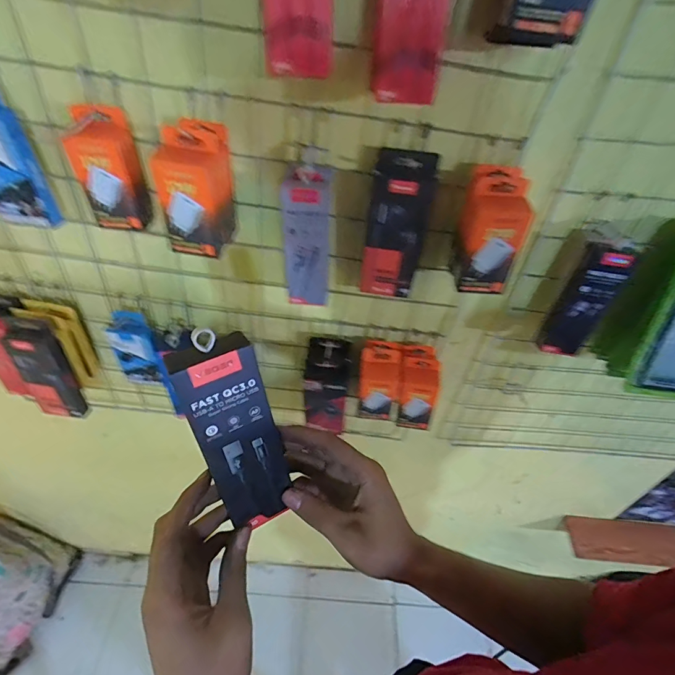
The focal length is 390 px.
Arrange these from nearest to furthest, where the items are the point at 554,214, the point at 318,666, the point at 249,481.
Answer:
1. the point at 249,481
2. the point at 554,214
3. the point at 318,666

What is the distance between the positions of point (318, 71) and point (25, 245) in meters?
0.468

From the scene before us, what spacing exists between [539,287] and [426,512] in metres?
0.747

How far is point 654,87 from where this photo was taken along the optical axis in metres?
0.404

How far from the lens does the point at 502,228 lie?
0.410 metres

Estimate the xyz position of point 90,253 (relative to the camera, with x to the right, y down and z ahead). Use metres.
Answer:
(-0.340, -0.116, 0.543)

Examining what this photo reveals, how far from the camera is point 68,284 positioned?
583mm

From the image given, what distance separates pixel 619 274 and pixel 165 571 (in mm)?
536

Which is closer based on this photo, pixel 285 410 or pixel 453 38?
pixel 453 38

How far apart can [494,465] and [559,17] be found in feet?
2.617

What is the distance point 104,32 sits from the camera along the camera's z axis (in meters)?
0.375

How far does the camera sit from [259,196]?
482 mm

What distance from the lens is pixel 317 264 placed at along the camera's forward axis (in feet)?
1.546

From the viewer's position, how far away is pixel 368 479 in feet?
1.016

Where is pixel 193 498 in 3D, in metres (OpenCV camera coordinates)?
(-0.101, 0.113, 0.276)

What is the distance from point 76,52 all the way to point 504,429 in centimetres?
84.4

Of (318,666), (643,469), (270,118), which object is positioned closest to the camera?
(270,118)

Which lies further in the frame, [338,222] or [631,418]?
[631,418]

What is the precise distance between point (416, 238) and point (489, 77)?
17.4 centimetres

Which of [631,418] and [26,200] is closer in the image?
[26,200]

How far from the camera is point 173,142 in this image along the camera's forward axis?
0.386m

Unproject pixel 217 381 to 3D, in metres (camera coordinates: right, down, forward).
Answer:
(-0.074, 0.027, 0.243)

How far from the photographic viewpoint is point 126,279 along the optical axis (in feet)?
1.875
